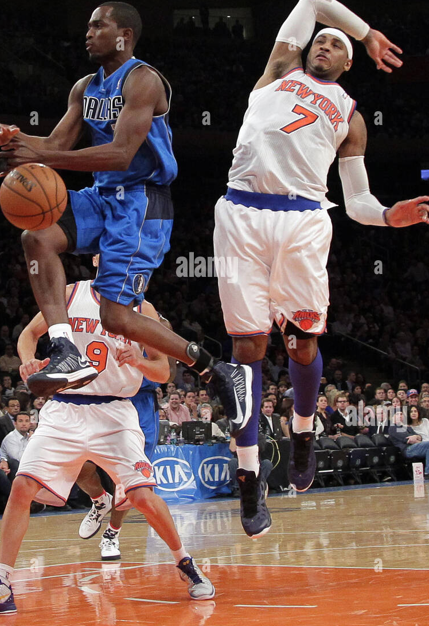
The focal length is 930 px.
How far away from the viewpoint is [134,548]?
837 centimetres

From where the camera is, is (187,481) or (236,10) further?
(236,10)

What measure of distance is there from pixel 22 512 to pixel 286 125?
276 centimetres

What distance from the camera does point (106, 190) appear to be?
17.2ft

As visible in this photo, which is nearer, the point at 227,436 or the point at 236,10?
the point at 227,436

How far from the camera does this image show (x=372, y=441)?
1565cm

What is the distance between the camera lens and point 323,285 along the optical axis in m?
5.46

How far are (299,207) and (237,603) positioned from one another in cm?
228

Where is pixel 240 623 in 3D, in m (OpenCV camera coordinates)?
(0.13, 1.53, 4.61)

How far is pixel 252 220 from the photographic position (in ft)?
17.6

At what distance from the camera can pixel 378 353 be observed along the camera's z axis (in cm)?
2190

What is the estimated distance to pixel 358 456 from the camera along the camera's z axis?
15.3 meters

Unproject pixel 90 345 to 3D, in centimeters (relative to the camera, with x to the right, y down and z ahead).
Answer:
(-87, 23, 653)

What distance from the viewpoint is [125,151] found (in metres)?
4.87

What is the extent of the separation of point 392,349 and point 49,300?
1756cm

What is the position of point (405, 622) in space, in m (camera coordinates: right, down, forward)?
(0.91, 1.48, 4.48)

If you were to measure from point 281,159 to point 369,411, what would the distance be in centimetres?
1106

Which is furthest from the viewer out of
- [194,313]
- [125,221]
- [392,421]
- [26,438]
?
[194,313]

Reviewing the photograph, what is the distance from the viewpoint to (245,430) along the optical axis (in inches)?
211

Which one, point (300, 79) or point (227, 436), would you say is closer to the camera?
point (300, 79)

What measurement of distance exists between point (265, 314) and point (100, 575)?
2492mm

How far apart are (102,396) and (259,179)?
5.91 feet

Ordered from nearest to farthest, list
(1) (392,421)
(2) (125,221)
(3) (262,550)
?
(2) (125,221), (3) (262,550), (1) (392,421)
